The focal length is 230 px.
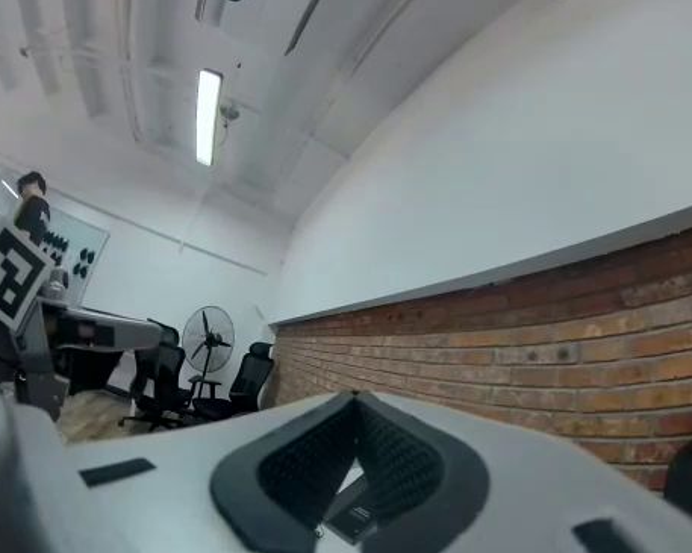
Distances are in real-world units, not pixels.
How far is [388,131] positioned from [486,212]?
1.364 meters

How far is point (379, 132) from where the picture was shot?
1.774 m

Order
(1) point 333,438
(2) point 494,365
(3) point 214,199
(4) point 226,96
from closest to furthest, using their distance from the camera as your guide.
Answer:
(1) point 333,438 < (2) point 494,365 < (4) point 226,96 < (3) point 214,199

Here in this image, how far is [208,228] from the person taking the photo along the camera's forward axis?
3.090 m

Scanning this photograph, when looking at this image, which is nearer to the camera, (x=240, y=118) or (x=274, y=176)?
(x=240, y=118)

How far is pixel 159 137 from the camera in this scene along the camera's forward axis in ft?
8.376

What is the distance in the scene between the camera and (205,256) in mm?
2976

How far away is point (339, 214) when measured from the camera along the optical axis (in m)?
1.878

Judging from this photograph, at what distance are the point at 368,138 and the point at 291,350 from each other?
2224mm

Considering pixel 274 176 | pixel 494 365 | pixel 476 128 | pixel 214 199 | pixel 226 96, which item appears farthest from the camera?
pixel 214 199

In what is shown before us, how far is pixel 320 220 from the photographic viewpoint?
94.57 inches

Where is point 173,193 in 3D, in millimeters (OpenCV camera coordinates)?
(-2640, -1276, 2914)

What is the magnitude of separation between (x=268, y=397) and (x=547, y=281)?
281.0 centimetres

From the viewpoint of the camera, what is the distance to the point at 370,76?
1451mm

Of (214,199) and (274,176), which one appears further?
(214,199)

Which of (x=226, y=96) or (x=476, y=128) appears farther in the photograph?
(x=226, y=96)

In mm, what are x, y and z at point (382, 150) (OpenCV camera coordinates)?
(265, -935, 1555)

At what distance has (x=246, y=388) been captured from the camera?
2.122m

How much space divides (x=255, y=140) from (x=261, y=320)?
233.3cm

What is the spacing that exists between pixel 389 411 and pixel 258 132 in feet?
9.257

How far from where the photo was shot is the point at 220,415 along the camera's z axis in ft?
5.449

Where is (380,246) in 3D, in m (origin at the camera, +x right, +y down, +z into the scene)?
(0.174, -0.153, 1.125)

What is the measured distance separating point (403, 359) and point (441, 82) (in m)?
1.650
